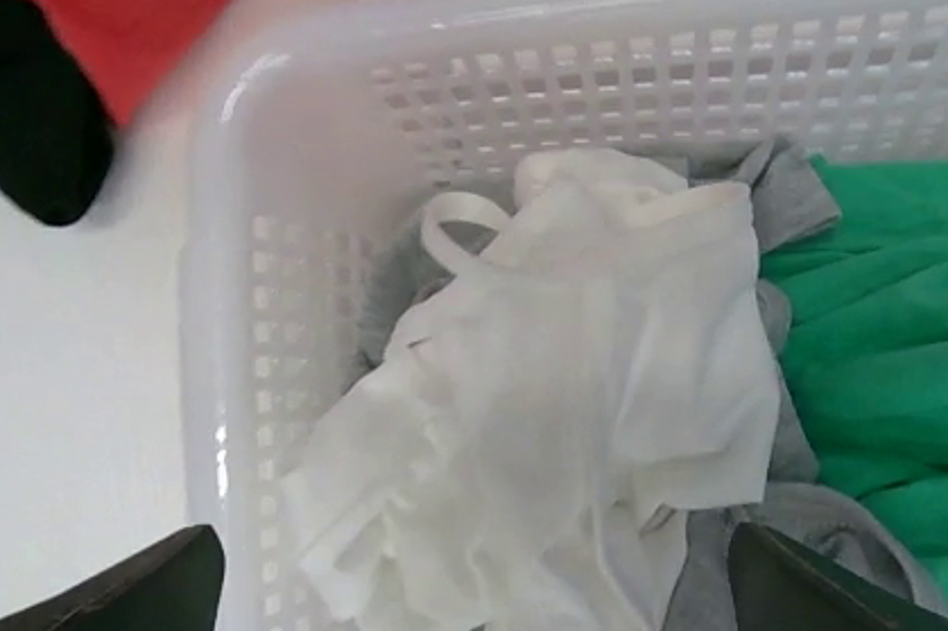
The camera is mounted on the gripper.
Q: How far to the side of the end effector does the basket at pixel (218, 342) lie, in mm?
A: Left: 74 mm
